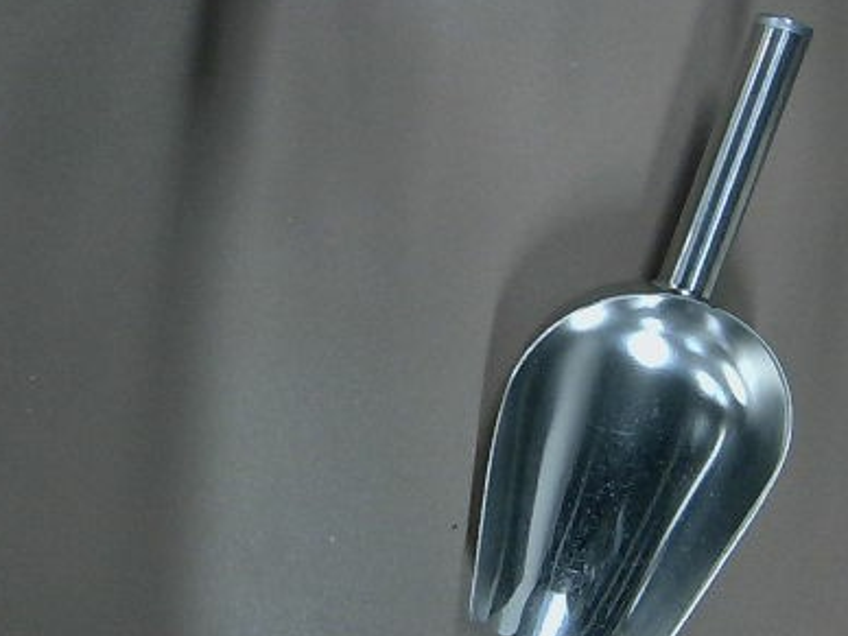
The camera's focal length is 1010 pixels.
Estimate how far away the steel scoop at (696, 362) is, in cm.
34.7
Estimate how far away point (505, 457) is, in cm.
35.7
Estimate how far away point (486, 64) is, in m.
0.376
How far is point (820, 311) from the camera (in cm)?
38.2
